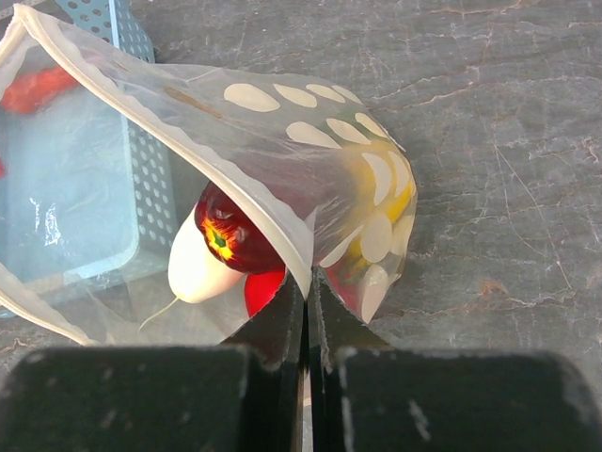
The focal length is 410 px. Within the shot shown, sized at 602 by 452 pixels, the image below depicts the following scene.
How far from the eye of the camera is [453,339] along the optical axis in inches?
11.94

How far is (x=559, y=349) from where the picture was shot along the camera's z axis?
0.934ft

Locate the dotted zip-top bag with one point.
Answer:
[291, 121]

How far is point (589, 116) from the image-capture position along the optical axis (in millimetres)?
325

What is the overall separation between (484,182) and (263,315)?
0.29 metres

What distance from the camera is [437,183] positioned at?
1.114ft

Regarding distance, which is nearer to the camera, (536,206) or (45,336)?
(536,206)

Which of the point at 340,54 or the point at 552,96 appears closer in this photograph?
the point at 552,96

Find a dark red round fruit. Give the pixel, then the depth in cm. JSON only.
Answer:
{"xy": [234, 235], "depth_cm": 18.9}

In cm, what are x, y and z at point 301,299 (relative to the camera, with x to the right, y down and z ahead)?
(0.0, 2.0, 10.9)

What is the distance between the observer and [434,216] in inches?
13.10

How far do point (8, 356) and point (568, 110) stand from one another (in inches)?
21.68

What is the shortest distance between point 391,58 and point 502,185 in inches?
6.27

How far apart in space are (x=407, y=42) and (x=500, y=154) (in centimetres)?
14.2

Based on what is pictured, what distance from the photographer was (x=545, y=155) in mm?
325

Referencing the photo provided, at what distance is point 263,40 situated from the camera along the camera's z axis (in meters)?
0.42

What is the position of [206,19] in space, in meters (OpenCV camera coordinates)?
(-0.105, -0.230, 0.454)

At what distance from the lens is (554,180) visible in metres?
0.32
